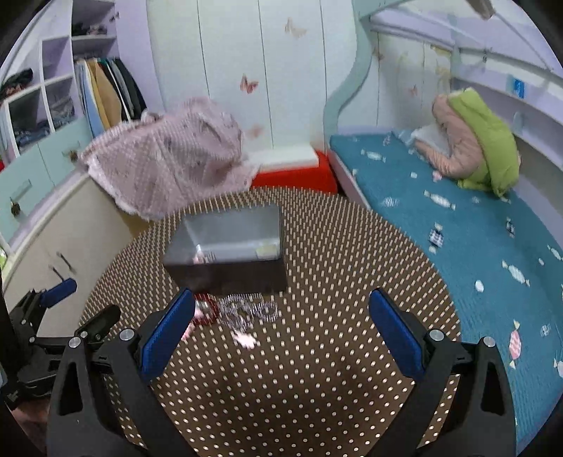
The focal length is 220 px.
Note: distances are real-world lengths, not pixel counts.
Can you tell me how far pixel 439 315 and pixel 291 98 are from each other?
4.819 feet

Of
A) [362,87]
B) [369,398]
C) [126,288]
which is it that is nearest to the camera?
[369,398]

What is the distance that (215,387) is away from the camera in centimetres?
17.2

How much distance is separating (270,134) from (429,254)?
1.27m

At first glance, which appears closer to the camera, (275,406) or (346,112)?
(275,406)

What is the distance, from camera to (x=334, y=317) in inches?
8.83

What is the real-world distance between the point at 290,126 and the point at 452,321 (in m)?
1.49

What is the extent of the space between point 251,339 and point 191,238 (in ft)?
0.58

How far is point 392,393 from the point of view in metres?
0.14

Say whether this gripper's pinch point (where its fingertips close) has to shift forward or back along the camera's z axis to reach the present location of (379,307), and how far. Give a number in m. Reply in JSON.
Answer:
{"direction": "back", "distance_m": 0.036}

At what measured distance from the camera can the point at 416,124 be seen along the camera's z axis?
1343 mm

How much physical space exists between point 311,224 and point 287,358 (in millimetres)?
213

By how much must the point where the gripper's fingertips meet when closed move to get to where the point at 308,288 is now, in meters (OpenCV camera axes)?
(0.032, 0.036, 0.129)

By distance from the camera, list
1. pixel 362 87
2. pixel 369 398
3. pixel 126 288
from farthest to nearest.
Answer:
pixel 362 87, pixel 126 288, pixel 369 398

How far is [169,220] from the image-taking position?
0.40 metres

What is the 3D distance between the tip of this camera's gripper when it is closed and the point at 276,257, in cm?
8.8

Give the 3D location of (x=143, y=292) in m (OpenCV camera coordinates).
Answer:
(-0.209, 0.096, 0.273)

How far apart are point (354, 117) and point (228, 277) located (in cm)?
151.7

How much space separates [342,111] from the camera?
1.32m

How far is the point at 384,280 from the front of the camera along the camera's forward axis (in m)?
0.25

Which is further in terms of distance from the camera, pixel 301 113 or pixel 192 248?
pixel 301 113

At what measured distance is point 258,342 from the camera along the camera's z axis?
21.1cm

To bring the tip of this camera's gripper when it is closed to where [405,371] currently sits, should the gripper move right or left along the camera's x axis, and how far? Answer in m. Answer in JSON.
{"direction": "right", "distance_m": 0.047}

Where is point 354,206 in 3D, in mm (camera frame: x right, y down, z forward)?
(131, -41, 369)

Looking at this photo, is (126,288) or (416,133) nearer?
(126,288)

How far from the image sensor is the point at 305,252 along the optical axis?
1.001 ft

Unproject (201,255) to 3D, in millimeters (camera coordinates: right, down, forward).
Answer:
(-121, 40, 312)
